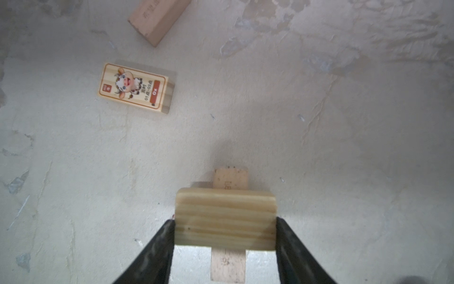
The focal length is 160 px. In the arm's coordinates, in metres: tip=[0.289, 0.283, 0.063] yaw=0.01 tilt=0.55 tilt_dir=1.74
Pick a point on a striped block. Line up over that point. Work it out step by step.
Striped block: at (224, 213)
Going straight down, the gripper lands at: (222, 231)
Error right in the image ≈ 0.001 m
Error up in the image ≈ 0.010 m
Image right, in the arm's axes = (cos(yaw), sin(yaw)) = (cos(0.01), sin(0.01)) = (1.000, 0.010)
Image up, in the arm's axes = (-sin(yaw), cos(yaw)) = (-0.010, 1.000)
Move = error right × image right + error up × image up = 0.001 × (1.000, 0.010) + 0.010 × (-0.010, 1.000) = (0.001, 0.010) m
New position = tip + move = (0.289, 0.283) + (0.001, 0.010) = (0.290, 0.293) m
Length of the move = √(0.001² + 0.010²) = 0.010 m
Already lined up (within 0.02 m)? 0.010 < 0.02, so yes
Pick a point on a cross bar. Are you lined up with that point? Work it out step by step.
Cross bar: at (228, 267)
Going straight down, the gripper lands at: (222, 231)
Error right in the image ≈ 0.002 m
Error up in the image ≈ -0.031 m
Image right, in the arm's axes = (cos(yaw), sin(yaw)) = (cos(0.01), sin(0.01)) = (1.000, 0.010)
Image up, in the arm's axes = (-sin(yaw), cos(yaw)) = (-0.010, 1.000)
Move = error right × image right + error up × image up = 0.002 × (1.000, 0.010) + (-0.031) × (-0.010, 1.000) = (0.002, -0.031) m
New position = tip + move = (0.289, 0.283) + (0.002, -0.031) = (0.291, 0.252) m
Length of the move = √(0.002² + (-0.031)²) = 0.031 m
Lined up (within 0.02 m)? 0.031 ≥ 0.02, so no
